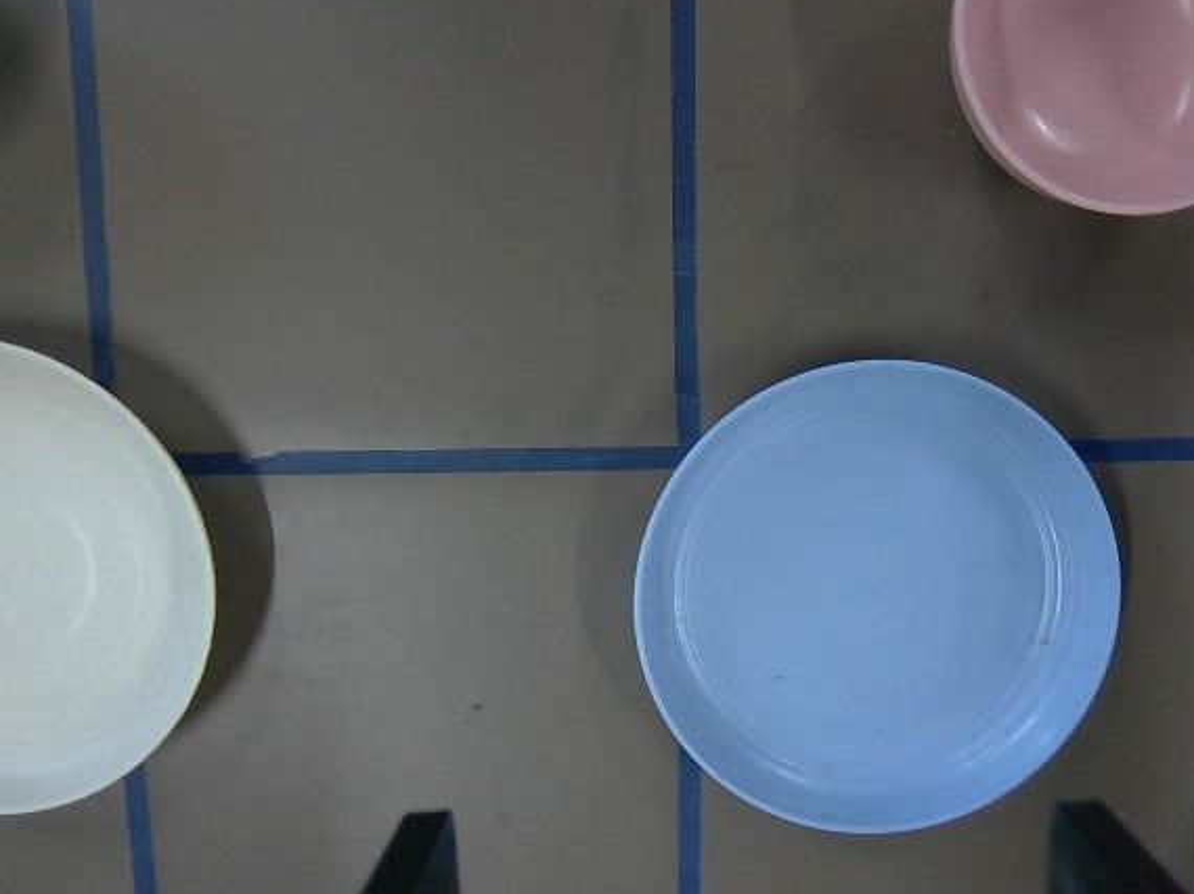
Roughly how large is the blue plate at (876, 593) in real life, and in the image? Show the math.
True size: about 20.2 cm
Opposite edges: (635, 596), (1119, 596)
Size in the image = 1119 - 635 = 484 px
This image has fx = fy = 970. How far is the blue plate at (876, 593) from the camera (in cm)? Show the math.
Depth = focal length * true size / size in the image = 970 * 20.2 / 484 = 40.5 cm
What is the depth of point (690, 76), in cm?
39.5
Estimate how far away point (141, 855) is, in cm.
43.4
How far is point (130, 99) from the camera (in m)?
0.39
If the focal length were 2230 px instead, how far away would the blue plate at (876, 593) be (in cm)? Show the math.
Depth = focal length * true size / size in the image = 2230 * 20.2 / 484 = 93.1 cm
